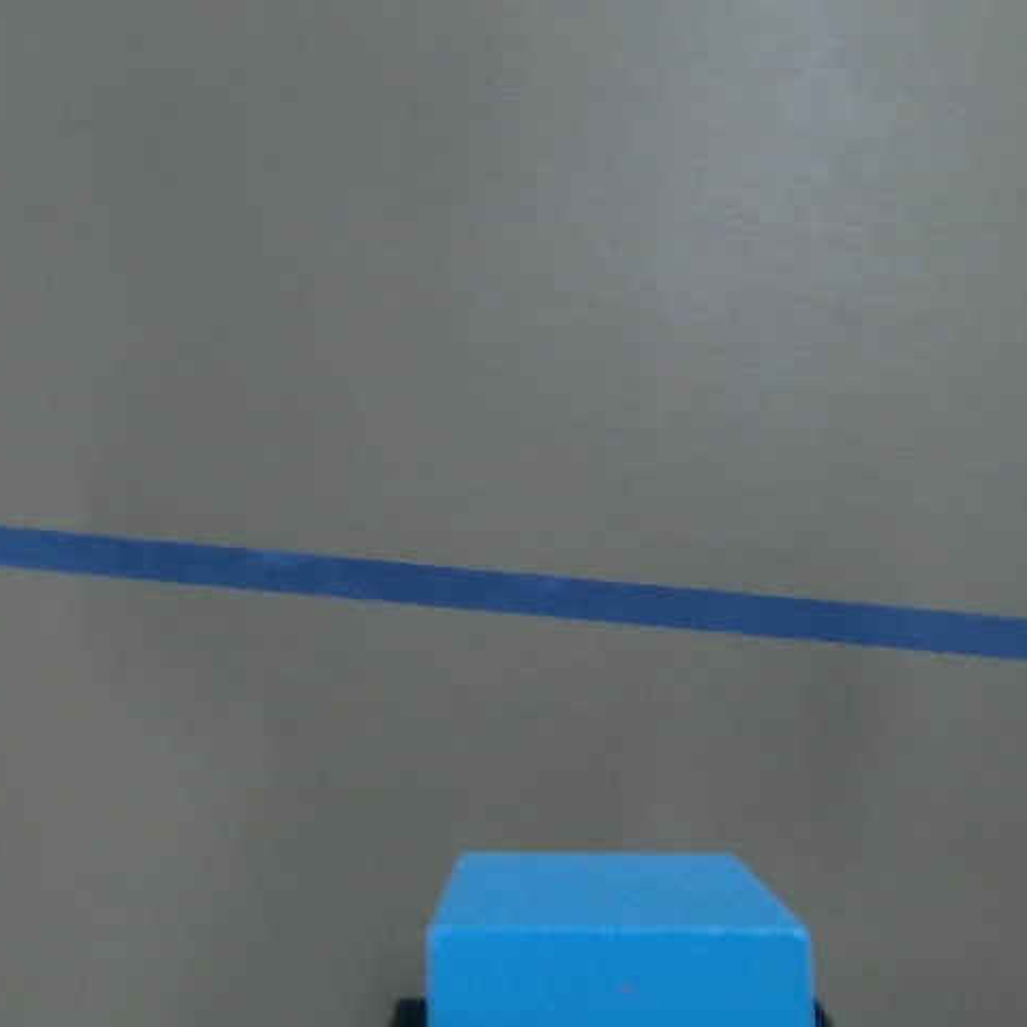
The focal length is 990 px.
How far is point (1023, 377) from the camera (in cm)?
24.6
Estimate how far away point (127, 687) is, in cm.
24.1
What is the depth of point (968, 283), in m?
0.25
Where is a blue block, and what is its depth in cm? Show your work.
Location: (550, 940)
Edge pixels: (428, 940), (807, 940)
Span in the image = 807 − 428 = 379 px
Real span ≈ 5.1 cm
Distance from the camera = focal length × real span / span in the image = 990 × 5.1 / 379 = 13.3 cm
